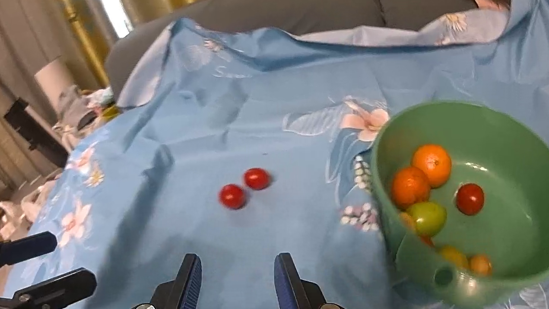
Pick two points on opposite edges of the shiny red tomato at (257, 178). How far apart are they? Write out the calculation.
Actual size ≈ 3.0 cm
Opposite edges: (244, 178), (270, 178)
Size in pixels = 270 − 244 = 26 px
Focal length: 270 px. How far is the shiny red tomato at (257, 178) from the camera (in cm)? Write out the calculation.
Depth = focal length × actual size / size in pixels = 270 × 3.0 / 26 = 31.2 cm
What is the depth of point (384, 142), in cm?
20.7
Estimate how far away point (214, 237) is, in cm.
28.5
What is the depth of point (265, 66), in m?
0.552
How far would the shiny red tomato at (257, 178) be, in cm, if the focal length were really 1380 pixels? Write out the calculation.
Depth = focal length × actual size / size in pixels = 1380 × 3.0 / 26 = 159.2 cm
